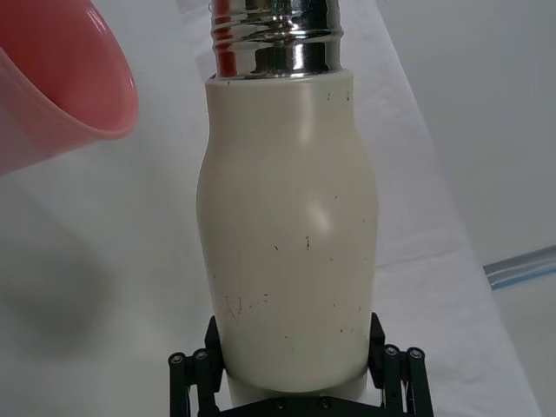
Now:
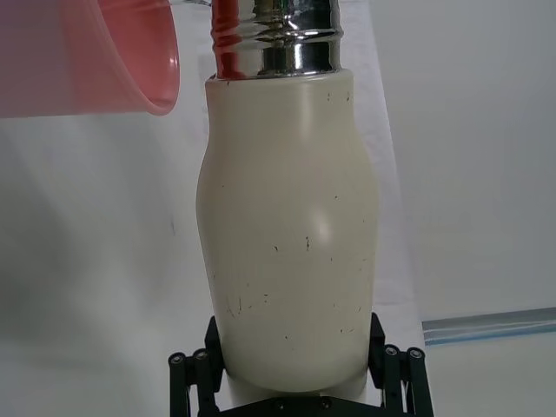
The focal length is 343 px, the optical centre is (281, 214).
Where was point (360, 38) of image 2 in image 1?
out of view
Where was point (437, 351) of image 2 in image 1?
[505, 293]
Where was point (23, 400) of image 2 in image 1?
[89, 405]
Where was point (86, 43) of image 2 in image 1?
[18, 98]
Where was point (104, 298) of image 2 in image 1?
[146, 307]
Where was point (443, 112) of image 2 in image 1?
[463, 39]
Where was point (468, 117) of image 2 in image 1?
[494, 36]
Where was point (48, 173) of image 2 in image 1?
[65, 209]
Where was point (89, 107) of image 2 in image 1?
[54, 150]
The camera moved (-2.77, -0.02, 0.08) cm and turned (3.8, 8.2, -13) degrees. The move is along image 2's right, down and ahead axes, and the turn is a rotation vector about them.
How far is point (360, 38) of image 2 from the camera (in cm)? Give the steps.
Same point in image 1: out of view, so can't triangulate
Depth by eye ~ 59.5 cm
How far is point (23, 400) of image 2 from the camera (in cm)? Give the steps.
Same point in image 1: (89, 405)
Lens distortion: small
Corrected for the turn = (89, 405) rotated by (-3.8, -8.2, 13) degrees = (-40, 397)
Disparity in x = -40 - 23 = -63 px
Pixels from centre = -40 - 281 = -321 px
Depth = (focal length * move right - pixels from centre * move ahead) / disparity = (343 * (-2.77) - (-321) * 0.08) / (-63) = (-950.11 - (-25.68)) / (-63) = -924.43 / (-63) = 14.7 cm
